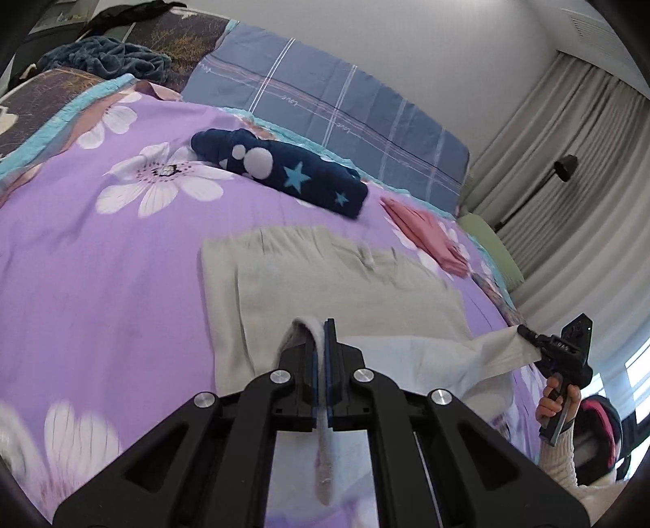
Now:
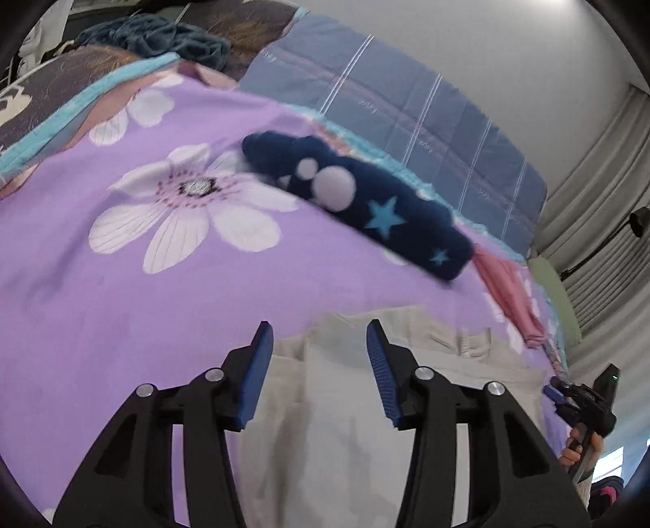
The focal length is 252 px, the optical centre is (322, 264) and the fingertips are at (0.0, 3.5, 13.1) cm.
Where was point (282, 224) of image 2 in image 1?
[224, 186]
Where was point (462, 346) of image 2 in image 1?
[365, 253]
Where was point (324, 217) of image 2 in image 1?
[254, 183]
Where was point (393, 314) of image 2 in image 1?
[302, 230]
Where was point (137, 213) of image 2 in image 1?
[127, 188]
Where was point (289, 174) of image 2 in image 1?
[226, 158]
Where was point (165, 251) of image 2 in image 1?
[152, 205]
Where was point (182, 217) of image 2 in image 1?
[159, 187]
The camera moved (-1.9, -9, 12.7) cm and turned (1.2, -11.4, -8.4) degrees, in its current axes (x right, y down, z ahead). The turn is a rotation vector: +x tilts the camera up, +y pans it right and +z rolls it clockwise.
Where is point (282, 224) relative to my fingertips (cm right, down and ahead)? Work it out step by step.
In image 1: (224, 186)
Lens distortion: too large to triangulate
Depth: about 26.7 cm
Right of the camera = (x - centre x) * depth / focal length = (282 - 322) * 26.7 / 252 = -4.2 cm
Down from the camera = (y - centre y) * depth / focal length = (224 - 264) * 26.7 / 252 = -4.2 cm
From the fingertips = (right, down, depth) - fingertips = (-4.2, -4.2, 26.7) - (0.0, 3.5, 13.1) = (-4.2, -7.7, 13.6) cm
Would closing now pinch that exact spot? no
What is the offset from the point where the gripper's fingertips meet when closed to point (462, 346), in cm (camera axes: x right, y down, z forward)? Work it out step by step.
In image 1: (365, 253)
Lens distortion: too large to triangulate
Depth: about 26.1 cm
Right of the camera: about 17.2 cm
Down from the camera: about 10.1 cm
From the fingertips = (right, down, depth) - fingertips = (17.2, 10.1, 26.1) - (0.0, 3.5, 13.1) = (17.2, 6.6, 13.0) cm
Would closing now pinch that exact spot? no
